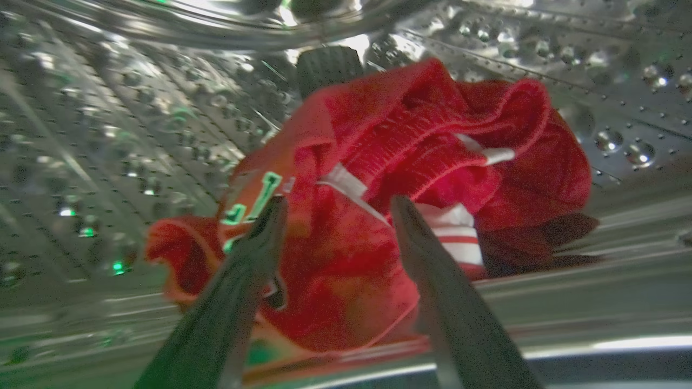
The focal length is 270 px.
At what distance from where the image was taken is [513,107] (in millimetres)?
170

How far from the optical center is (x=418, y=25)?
269 mm

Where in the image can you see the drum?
(108, 135)

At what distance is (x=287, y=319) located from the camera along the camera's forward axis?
0.105 metres

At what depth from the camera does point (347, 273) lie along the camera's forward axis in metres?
0.118

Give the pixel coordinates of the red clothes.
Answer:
(411, 129)
